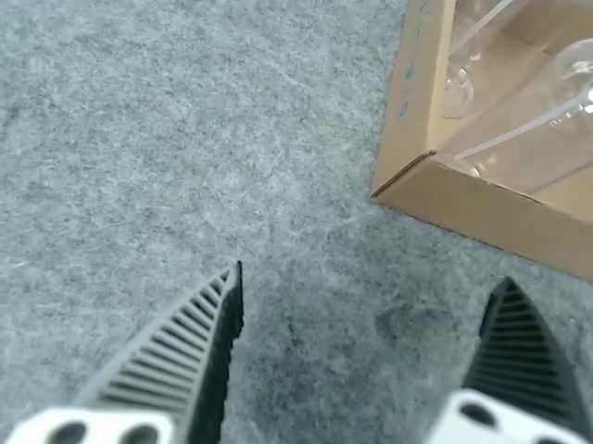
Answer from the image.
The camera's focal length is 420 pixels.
In the real scene, the cardboard box at 482,208 and the carpet at 140,139 are separated by 14.1 cm, point to point.
In the real scene, the spot at pixel 145,252 and the spot at pixel 32,403 are separated by 6.2 cm, point to point.
In the real scene, the spot at pixel 432,219 and the spot at pixel 249,238 are separated by 8.1 cm, point to point.
In the real scene, the spot at pixel 498,254 and the spot at pixel 58,139 are separated by 19.5 cm, point to point.
The distance between the lens and the carpet at 140,139 is 17.4 cm.
From the lens, the cardboard box at 482,208 is about 16.5 cm away.
Comparing the spot at pixel 32,403 and the spot at pixel 58,139, the more distant object is the spot at pixel 58,139.
The camera is separated from the spot at pixel 154,272 by 16.1 cm.
